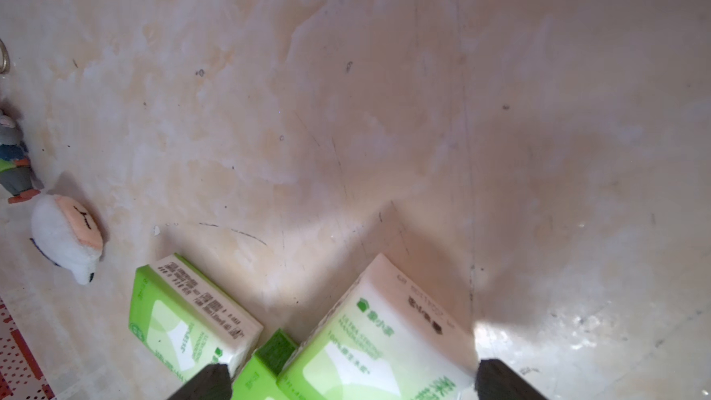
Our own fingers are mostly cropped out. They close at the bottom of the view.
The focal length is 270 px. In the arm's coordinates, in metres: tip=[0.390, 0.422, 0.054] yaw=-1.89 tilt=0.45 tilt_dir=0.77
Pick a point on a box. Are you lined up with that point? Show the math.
Box: at (386, 360)
Going straight down, the gripper lands at: (360, 362)
Gap right in the picture ≈ 0.010 m
Gap up in the picture ≈ 0.004 m
Picture right, in the arm's axes = (cos(yaw), sin(yaw)) = (cos(-1.89), sin(-1.89)) = (-0.314, -0.949)
Picture up, in the arm's axes = (-sin(yaw), cos(yaw)) = (0.949, -0.314)
Move = gap right × picture right + gap up × picture up = 0.010 × (-0.314, -0.949) + 0.004 × (0.949, -0.314) = (0.001, -0.011) m
Target = tip + move = (0.390, 0.422) + (0.001, -0.011) = (0.391, 0.411) m
Distance to move = √(0.001² + (-0.011)²) = 0.011 m
Lined up (within 0.02 m)? 0.011 < 0.02, so yes
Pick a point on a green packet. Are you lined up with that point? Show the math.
Green packet: at (193, 326)
Going straight down, the gripper lands at: (360, 362)
Gap right in the picture ≈ -0.095 m
Gap up in the picture ≈ -0.010 m, after correcting for the viewing angle (in raw pixels, the point is above the landing spot)
Picture right, in the arm's axes = (cos(yaw), sin(yaw)) = (cos(-1.89), sin(-1.89)) = (-0.314, -0.949)
Picture up, in the arm's axes = (-sin(yaw), cos(yaw)) = (0.949, -0.314)
Move = gap right × picture right + gap up × picture up = -0.095 × (-0.314, -0.949) + (-0.010) × (0.949, -0.314) = (0.020, 0.093) m
Target = tip + move = (0.390, 0.422) + (0.020, 0.093) = (0.410, 0.515) m
Distance to move = √(0.020² + 0.093²) = 0.095 m
Lined up (within 0.02 m)? 0.095 ≥ 0.02, so no
